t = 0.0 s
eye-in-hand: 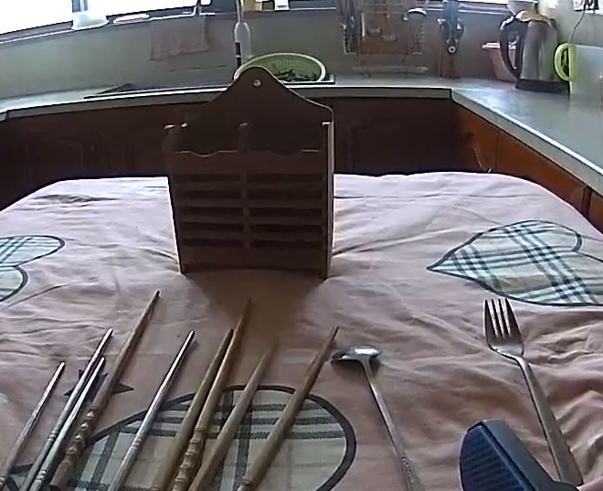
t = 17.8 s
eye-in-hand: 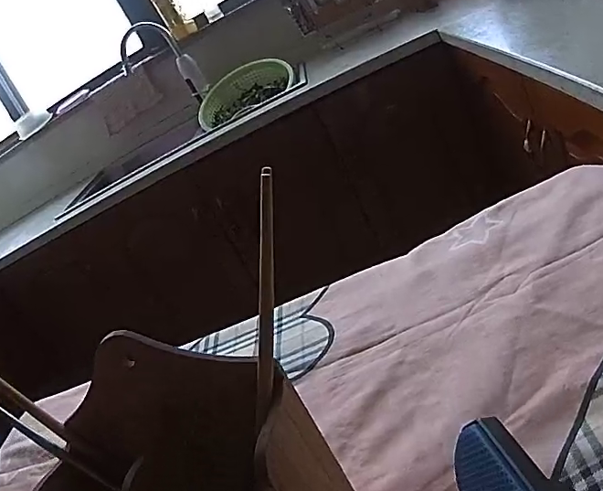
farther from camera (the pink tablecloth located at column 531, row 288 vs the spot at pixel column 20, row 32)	the spot at pixel column 20, row 32
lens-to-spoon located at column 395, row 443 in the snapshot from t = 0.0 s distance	298 millimetres
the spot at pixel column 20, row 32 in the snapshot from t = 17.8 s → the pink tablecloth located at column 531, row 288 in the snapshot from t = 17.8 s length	2490 millimetres
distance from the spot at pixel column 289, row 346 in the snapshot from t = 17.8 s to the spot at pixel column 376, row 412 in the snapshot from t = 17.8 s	145 millimetres
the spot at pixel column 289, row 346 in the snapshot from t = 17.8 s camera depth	521 millimetres
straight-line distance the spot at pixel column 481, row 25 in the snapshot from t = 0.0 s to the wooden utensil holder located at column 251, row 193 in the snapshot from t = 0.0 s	2029 millimetres
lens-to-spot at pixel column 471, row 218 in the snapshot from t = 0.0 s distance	640 millimetres
